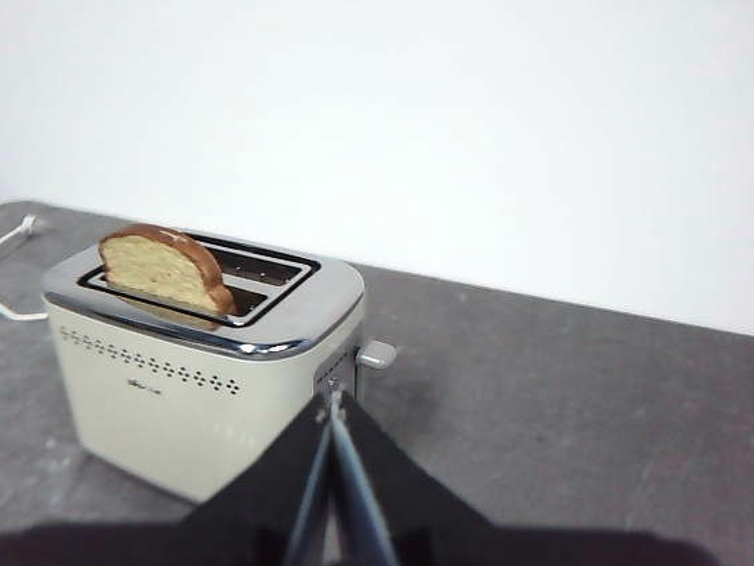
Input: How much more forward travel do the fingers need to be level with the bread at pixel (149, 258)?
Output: 31.3 centimeters.
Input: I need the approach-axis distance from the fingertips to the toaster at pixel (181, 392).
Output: 27.5 centimeters.
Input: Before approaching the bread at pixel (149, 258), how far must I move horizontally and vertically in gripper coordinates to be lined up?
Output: 13.2 centimeters to the left, 6.6 centimeters down.
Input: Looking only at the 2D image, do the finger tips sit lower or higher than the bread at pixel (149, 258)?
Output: Lower.
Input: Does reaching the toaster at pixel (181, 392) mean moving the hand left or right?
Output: Left.
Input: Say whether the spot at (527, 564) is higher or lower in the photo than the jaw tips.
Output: Lower.
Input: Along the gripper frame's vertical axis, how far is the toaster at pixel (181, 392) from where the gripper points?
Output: 15.4 centimeters down.
